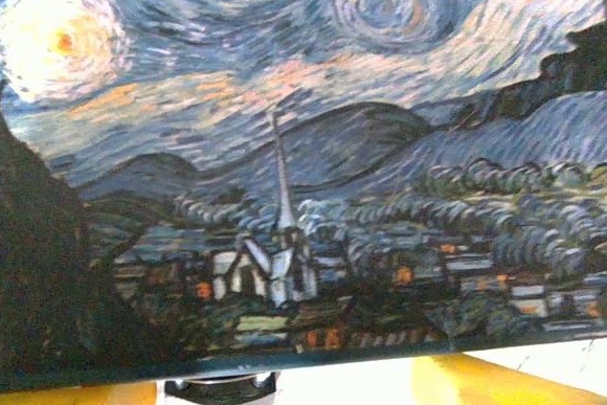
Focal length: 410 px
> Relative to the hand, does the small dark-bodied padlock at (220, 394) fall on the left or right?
left
